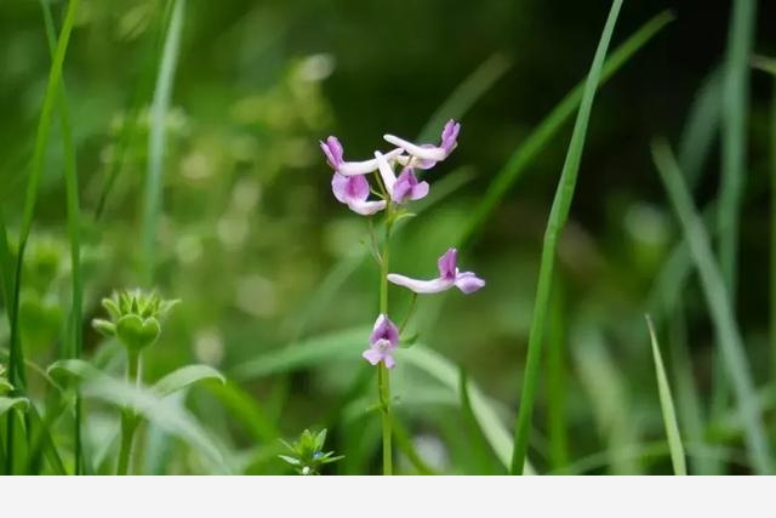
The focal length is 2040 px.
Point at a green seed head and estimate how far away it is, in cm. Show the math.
Position in the image: (133, 318)
Edge pixels: (93, 326), (177, 302)
Size in the image = √((177 − 93)² + (326 − 302)²) = 87 px
Actual size ≈ 2.1 cm
Depth = focal length × actual size ÷ size in the image = 2040 × 2.1 ÷ 87 = 49.2 cm
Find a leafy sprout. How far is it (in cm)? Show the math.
Position in the image: (309, 453)
Edge pixels: (278, 455), (342, 455)
Size in the image = 342 − 278 = 64 px
Actual size ≈ 1.5 cm
Depth = focal length × actual size ÷ size in the image = 2040 × 1.5 ÷ 64 = 47.8 cm
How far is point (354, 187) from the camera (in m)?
0.459
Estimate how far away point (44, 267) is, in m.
0.630
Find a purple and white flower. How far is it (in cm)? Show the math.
Position in the image: (443, 278)
Edge pixels: (389, 280), (484, 280)
Size in the image = 484 − 389 = 95 px
Actual size ≈ 2.1 cm
Depth = focal length × actual size ÷ size in the image = 2040 × 2.1 ÷ 95 = 45.1 cm
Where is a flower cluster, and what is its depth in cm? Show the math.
Position in the image: (388, 203)
Edge pixels: (386, 135), (393, 365)
Size in the image = √((393 − 386)² + (365 − 135)²) = 230 px
Actual size ≈ 5.1 cm
Depth = focal length × actual size ÷ size in the image = 2040 × 5.1 ÷ 230 = 45.2 cm
